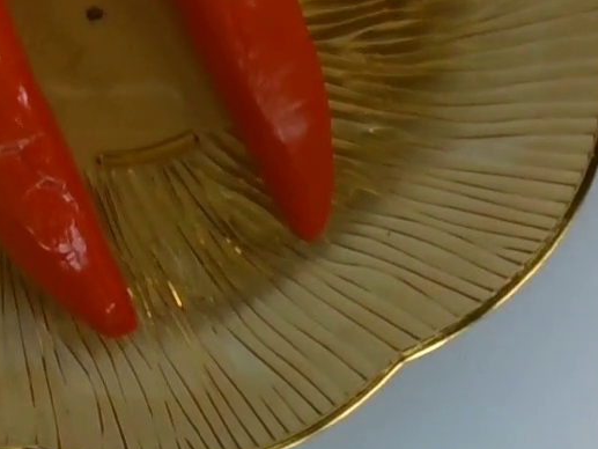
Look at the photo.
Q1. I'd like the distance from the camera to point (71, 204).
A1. 24.3 centimeters

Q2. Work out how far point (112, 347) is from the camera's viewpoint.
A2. 26.4 centimeters

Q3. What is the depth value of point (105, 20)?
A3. 26.4 centimeters

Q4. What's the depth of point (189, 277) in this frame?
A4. 27.5 centimeters

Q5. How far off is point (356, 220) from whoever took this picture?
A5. 27.8 centimeters

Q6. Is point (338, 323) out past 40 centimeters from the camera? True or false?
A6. false

